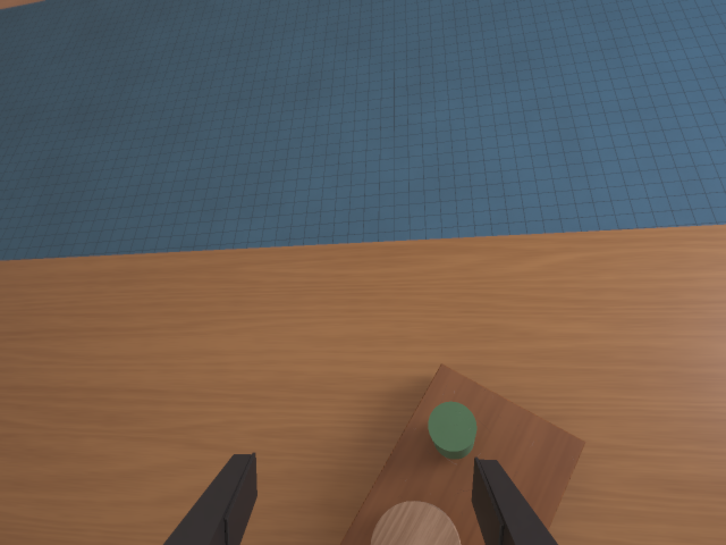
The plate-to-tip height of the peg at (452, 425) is 3 cm.
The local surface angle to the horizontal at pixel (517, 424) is 0°.
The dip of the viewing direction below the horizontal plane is 61°.
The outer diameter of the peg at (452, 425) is 2 cm.
